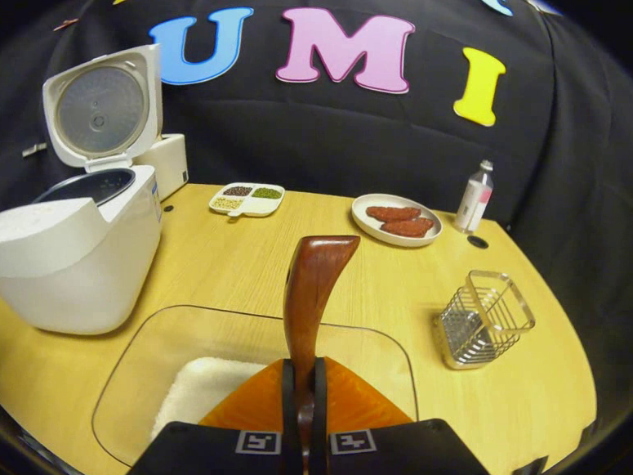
### Camera distance of pixel <198, 380>, in mm? No need to be exact.
187

### How much farther than pixel <293, 297> is pixel <372, 309> from the camera, in mm? No need to be exact.
225

### Camera-to-pixel <184, 177> range, in mm? No need to be exact.
623

### From the viewpoint of this shot, is pixel <344, 79> under 1400 millimeters away?
yep

### Compare the depth of pixel <482, 400> and pixel <320, 156>. Which is farther?
pixel <320, 156>

### Not the pixel distance, the real one: how far is pixel <344, 79> from pixel <184, 177>, in mm? No need to be exact.
522

